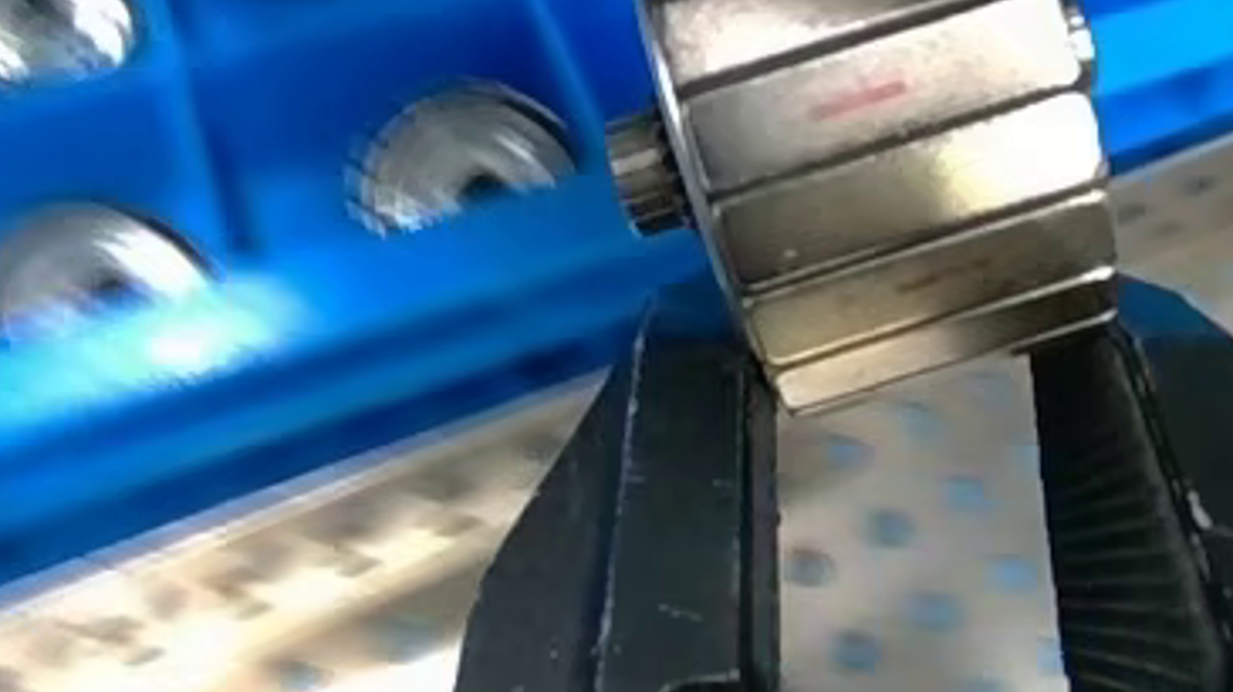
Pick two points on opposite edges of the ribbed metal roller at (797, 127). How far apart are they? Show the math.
Real span ≈ 3.0 cm
Endpoints: (626, 194), (1083, 17)
Apparent span = √((1083 − 626)² + (194 − 17)²) = 490 px
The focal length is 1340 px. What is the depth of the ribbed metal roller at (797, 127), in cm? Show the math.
Depth = focal length × real span / apparent span = 1340 × 3.0 / 490 = 8.2 cm
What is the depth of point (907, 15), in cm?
7.8
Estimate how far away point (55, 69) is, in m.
0.192
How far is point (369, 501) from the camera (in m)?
0.148
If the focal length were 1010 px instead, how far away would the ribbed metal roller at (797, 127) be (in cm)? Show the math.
Depth = focal length × real span / apparent span = 1010 × 3.0 / 490 = 6.2 cm
